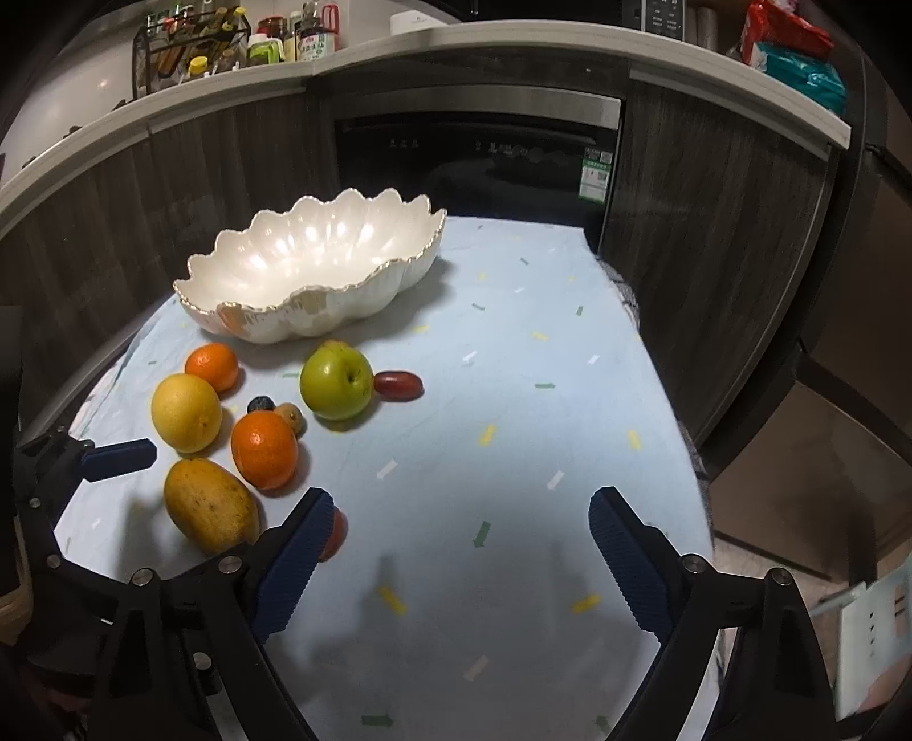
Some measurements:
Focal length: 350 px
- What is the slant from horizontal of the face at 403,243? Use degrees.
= 46
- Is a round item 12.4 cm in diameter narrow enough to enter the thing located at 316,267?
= yes
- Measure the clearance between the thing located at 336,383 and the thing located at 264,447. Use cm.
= 2.3
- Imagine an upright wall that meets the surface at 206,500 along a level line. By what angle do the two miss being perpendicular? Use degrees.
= 13
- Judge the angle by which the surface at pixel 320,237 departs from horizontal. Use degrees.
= 45
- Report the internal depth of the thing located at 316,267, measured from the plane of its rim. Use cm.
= 6.1
